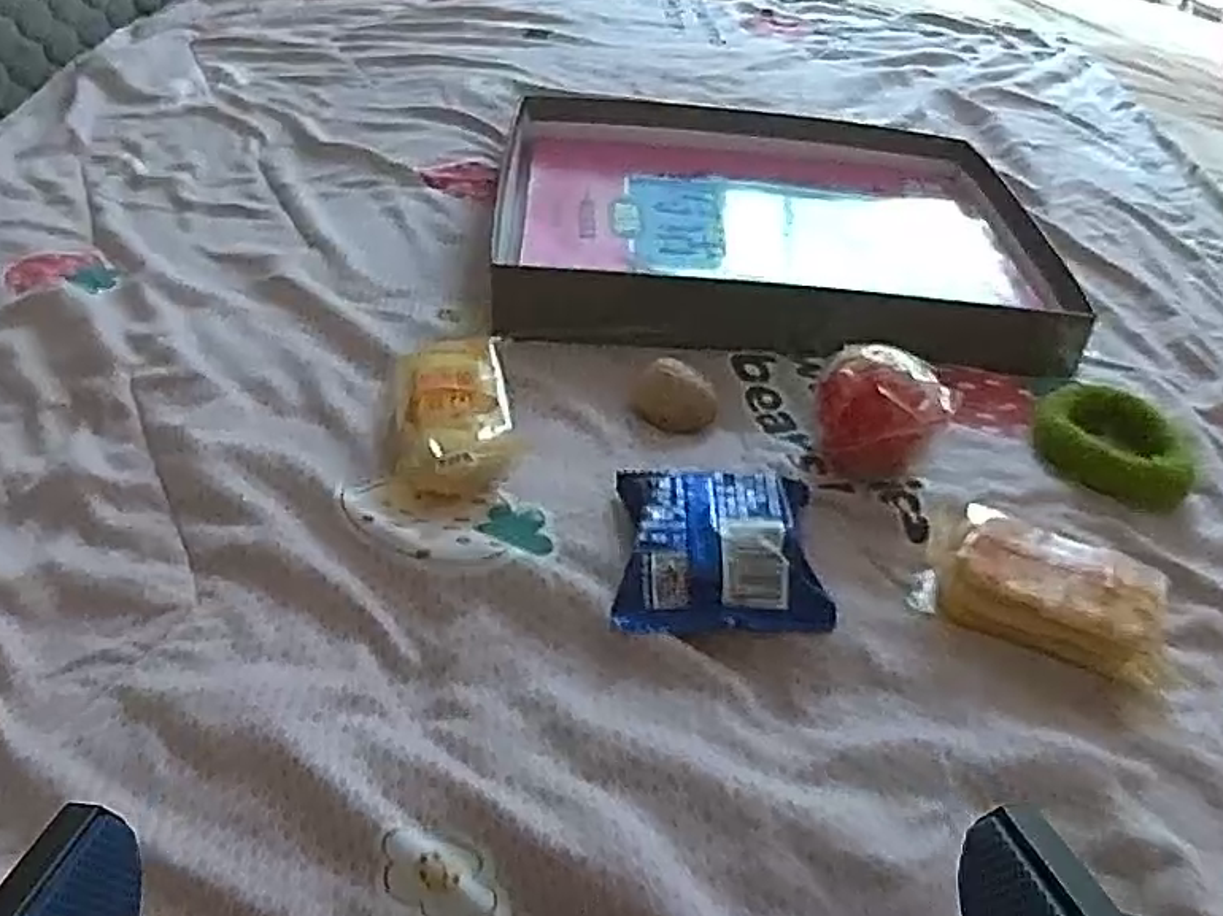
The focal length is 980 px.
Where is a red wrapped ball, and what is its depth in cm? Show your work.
Location: (877, 410)
Edge pixels: (878, 344), (886, 481)
Apparent span = sqrt((886 - 878)**2 + (481 - 344)**2) = 137 px
Real span ~ 5.3 cm
Depth = focal length * real span / apparent span = 980 * 5.3 / 137 = 37.9 cm
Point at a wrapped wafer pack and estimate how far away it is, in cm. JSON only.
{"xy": [1060, 597], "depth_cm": 29.6}
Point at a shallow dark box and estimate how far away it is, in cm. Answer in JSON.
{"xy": [787, 330], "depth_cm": 45.0}
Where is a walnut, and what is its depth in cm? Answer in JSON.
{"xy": [679, 394], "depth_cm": 40.4}
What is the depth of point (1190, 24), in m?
1.32
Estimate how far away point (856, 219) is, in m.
0.55
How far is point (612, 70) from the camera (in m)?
0.70
